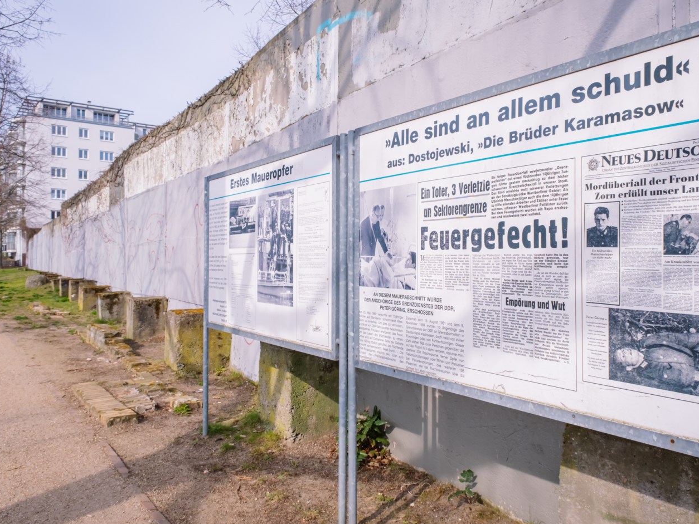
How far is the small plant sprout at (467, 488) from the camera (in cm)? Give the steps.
Opposite edges: (469, 468), (469, 503)
Real span ~ 23.0 cm
Span in pixels = 503 - 468 = 35 px
Focal length ~ 530 px
Distance = focal length * real span / span in pixels = 530 * 23.0 / 35 = 348.3 cm
